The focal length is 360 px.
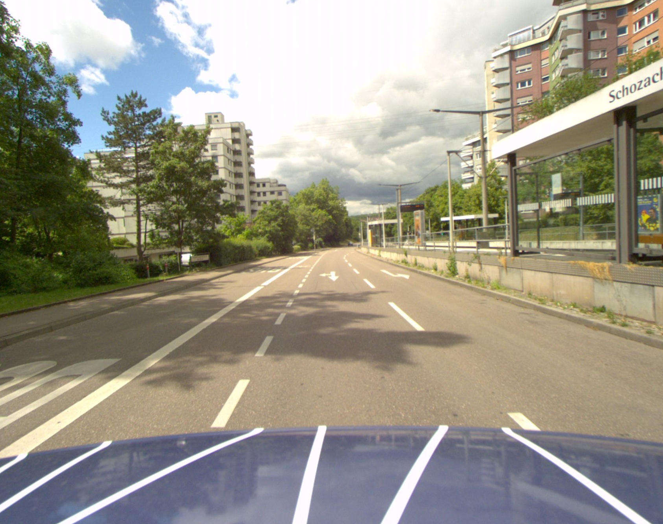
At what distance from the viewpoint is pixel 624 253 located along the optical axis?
601 centimetres

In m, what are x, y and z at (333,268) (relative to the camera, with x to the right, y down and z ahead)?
(0.11, 0.37, 23.42)

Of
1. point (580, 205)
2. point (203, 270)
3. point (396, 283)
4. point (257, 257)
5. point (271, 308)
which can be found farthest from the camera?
point (257, 257)

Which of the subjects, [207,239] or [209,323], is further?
[207,239]

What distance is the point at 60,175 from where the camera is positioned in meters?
17.6

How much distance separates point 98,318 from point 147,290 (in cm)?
536

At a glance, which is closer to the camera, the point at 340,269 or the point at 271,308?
the point at 271,308

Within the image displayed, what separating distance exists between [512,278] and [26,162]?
80.7 ft

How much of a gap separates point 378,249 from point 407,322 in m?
29.1

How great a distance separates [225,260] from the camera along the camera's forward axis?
26.2m

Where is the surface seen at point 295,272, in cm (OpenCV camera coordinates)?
(-210, 59, 2066)

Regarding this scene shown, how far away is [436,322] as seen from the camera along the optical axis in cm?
733

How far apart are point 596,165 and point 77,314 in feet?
118

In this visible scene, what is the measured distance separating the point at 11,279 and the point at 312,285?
466 inches

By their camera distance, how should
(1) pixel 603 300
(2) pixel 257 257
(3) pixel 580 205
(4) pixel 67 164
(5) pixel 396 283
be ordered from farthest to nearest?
(2) pixel 257 257, (4) pixel 67 164, (5) pixel 396 283, (3) pixel 580 205, (1) pixel 603 300

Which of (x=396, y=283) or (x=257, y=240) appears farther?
(x=257, y=240)

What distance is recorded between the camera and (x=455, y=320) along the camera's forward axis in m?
7.47

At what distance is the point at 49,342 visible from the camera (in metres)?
6.72

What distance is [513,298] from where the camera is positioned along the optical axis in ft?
30.3

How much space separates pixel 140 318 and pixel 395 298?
22.4 ft

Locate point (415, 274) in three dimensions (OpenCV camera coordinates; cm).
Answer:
(403, 58, 1736)

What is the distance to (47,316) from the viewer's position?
8.83m

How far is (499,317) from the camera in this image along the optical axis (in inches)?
303
